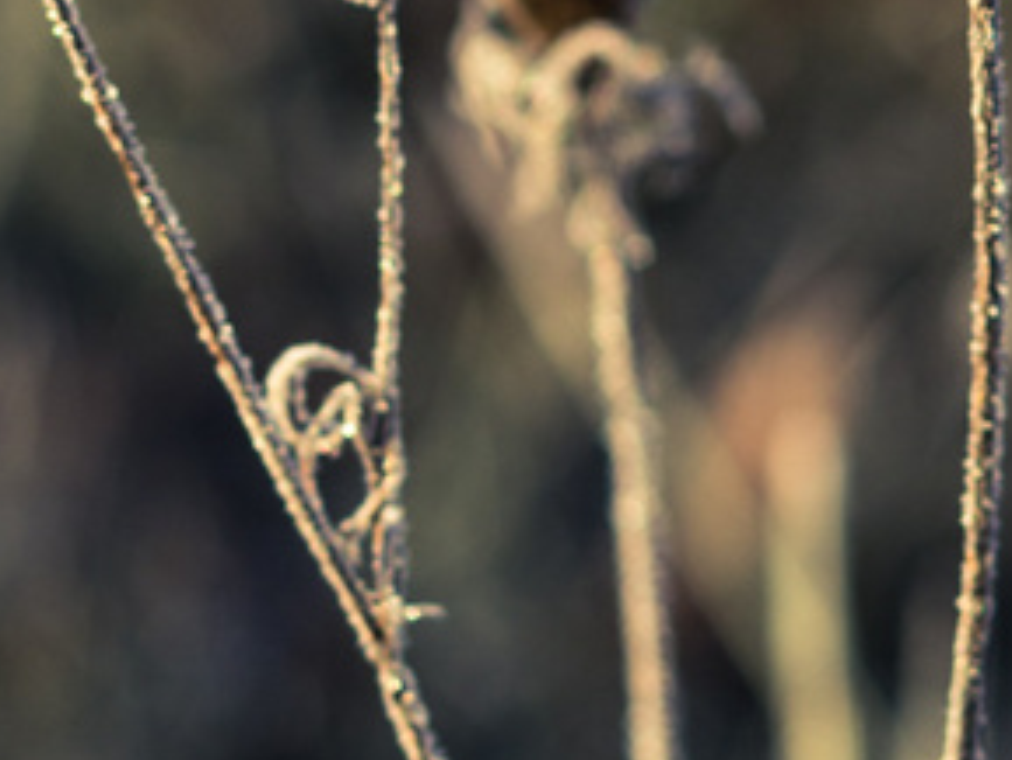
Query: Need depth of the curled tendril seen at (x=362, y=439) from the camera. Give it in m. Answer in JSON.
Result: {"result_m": 0.316}
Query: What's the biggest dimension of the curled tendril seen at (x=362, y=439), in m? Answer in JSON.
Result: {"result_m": 0.023}
